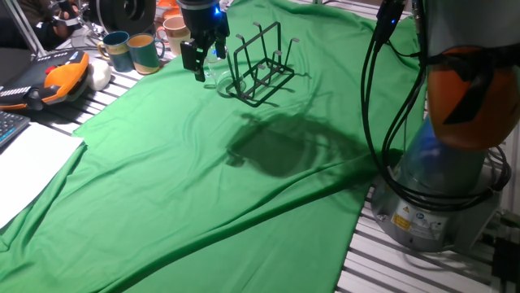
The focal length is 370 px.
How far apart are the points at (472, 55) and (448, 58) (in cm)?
2.8
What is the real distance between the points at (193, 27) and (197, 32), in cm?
1.4
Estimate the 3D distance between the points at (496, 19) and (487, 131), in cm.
13.9
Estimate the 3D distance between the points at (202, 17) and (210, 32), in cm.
6.1
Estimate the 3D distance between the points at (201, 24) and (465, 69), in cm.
46.8
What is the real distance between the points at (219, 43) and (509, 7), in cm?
55.8
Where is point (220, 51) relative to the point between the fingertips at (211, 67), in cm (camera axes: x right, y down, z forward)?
1.9, -3.9, 1.1
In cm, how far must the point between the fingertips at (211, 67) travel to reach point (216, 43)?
5.6
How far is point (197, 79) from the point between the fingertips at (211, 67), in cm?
5.7
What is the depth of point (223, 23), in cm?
80.9
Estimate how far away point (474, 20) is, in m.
0.451
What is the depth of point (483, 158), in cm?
51.6
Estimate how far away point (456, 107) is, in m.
0.491
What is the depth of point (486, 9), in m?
0.441
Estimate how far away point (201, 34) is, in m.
0.746
